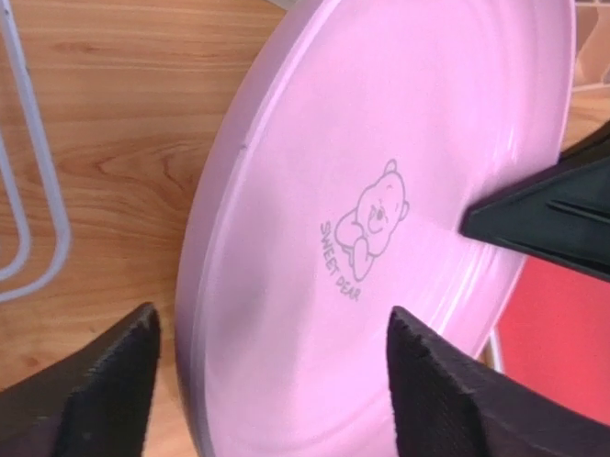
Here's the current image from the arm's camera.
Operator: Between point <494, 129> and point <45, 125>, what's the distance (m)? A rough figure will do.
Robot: 0.22
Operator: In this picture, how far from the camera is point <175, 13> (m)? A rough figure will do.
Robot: 0.37
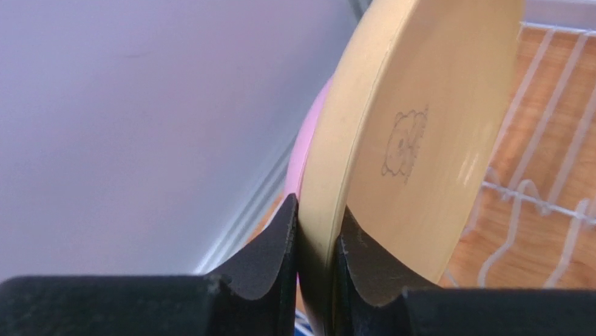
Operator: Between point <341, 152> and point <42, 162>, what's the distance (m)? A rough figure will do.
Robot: 0.32
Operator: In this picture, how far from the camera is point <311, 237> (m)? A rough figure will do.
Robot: 0.11
